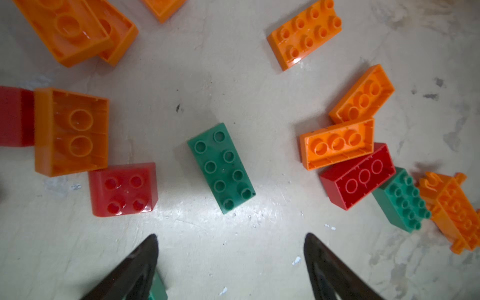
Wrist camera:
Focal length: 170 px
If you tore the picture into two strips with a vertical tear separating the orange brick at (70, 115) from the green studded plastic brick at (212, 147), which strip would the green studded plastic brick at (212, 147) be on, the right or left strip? right
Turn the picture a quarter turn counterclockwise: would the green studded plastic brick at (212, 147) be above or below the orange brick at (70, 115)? above
